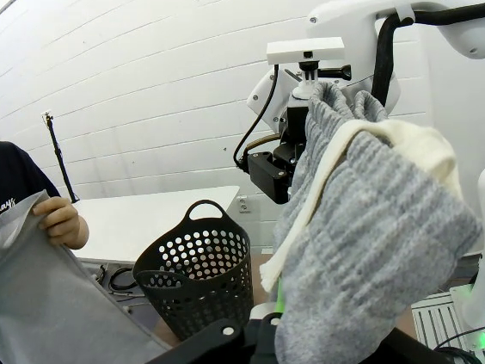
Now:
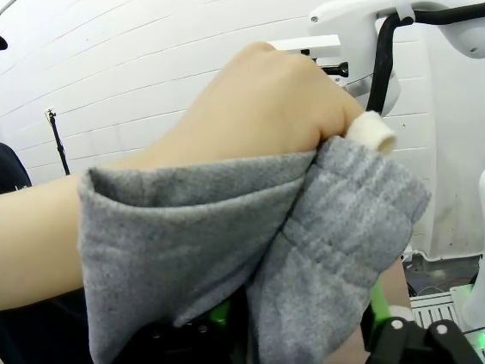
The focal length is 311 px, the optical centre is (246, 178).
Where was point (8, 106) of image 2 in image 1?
[5, 109]
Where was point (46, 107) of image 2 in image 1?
[43, 110]
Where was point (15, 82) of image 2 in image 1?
[11, 85]
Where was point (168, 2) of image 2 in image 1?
[165, 3]
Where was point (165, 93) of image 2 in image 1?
[162, 95]
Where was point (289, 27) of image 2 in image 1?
[286, 28]
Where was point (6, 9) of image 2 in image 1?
[2, 12]
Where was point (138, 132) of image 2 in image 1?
[136, 134]
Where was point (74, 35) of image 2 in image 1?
[70, 38]
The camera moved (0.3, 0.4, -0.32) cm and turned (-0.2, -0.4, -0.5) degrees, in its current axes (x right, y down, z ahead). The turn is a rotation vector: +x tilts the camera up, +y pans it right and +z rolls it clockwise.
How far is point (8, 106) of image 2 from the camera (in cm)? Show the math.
Same point in image 1: (5, 109)
Lens distortion: too large to triangulate
Estimated depth ≈ 213.3 cm
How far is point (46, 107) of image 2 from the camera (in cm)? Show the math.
Same point in image 1: (43, 110)
Lens distortion: too large to triangulate
Estimated depth ≈ 203.2 cm
